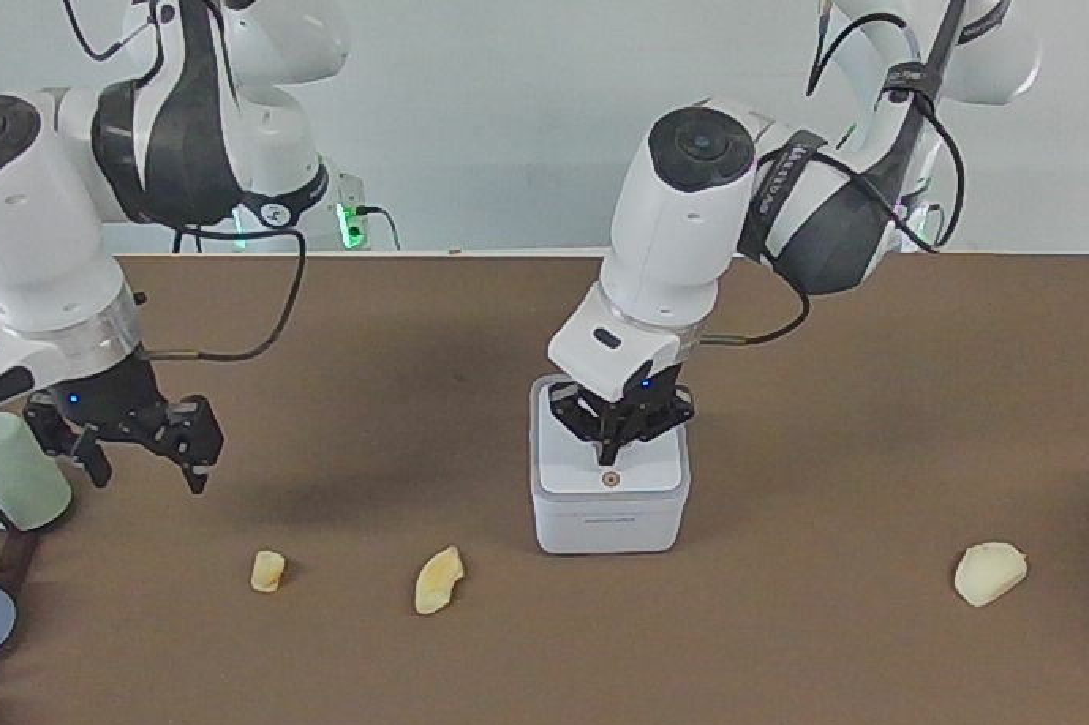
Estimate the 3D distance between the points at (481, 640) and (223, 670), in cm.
24.2
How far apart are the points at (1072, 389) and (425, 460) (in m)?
0.749
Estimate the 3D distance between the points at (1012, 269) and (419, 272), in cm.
75.5
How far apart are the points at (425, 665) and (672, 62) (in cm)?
124.5
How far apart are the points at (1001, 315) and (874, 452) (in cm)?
28.2
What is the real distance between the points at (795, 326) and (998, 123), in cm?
97.8
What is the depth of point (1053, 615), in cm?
96.2
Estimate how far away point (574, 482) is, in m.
0.900
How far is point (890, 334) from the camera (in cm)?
116.9
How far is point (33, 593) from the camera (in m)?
0.954
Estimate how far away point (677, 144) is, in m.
0.620
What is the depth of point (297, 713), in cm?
89.1
